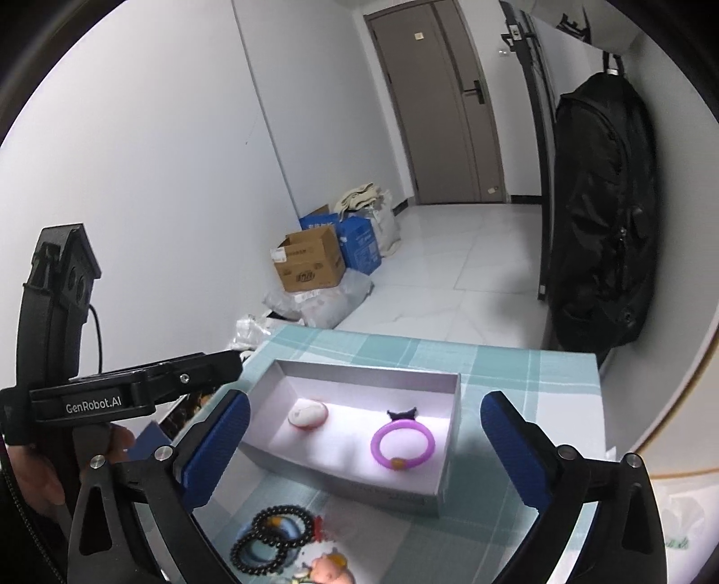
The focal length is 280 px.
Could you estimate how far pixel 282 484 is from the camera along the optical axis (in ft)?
0.684

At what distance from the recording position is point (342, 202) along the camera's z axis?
4.664 feet

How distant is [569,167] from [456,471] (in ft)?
1.346

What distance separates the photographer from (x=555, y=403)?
0.200 meters

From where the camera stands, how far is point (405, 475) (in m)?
0.190

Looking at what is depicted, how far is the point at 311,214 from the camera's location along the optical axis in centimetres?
140.4

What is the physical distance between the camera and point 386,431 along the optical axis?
0.746 feet

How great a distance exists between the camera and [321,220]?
1282mm

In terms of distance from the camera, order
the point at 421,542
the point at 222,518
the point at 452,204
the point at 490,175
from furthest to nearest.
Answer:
the point at 452,204
the point at 490,175
the point at 222,518
the point at 421,542

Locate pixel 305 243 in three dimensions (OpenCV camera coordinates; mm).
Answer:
(-245, -276, 1077)

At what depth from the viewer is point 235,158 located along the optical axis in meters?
0.958

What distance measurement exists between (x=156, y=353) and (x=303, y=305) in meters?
0.623

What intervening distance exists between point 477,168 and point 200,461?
8.065ft

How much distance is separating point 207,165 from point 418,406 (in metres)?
1.134

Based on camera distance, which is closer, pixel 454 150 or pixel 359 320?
pixel 359 320

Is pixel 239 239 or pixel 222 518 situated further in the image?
pixel 239 239

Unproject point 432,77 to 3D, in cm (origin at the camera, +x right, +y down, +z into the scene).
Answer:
(54.0, -189.6, 159.7)

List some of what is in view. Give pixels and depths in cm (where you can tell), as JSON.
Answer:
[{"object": "small doll charm", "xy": [327, 567]}, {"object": "grey open box", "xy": [351, 478], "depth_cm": 14.5}, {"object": "purple bangle", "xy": [403, 443]}]
